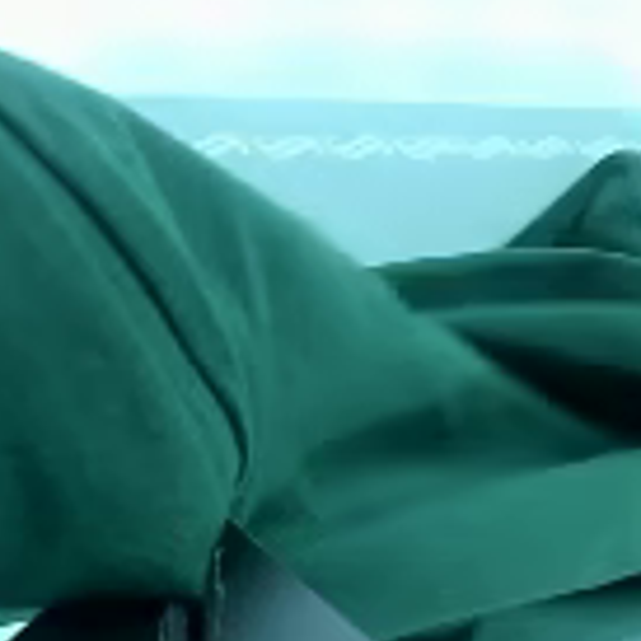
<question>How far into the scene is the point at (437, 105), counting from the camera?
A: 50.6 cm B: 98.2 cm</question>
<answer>A</answer>
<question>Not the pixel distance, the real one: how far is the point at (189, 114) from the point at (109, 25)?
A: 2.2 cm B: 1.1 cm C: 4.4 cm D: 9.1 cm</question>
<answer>C</answer>
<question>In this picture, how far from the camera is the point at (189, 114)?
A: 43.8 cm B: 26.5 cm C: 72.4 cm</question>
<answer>A</answer>
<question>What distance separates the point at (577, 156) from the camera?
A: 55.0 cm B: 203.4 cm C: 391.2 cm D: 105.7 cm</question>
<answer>A</answer>
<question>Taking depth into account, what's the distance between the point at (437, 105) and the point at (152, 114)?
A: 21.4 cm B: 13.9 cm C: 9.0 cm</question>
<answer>B</answer>
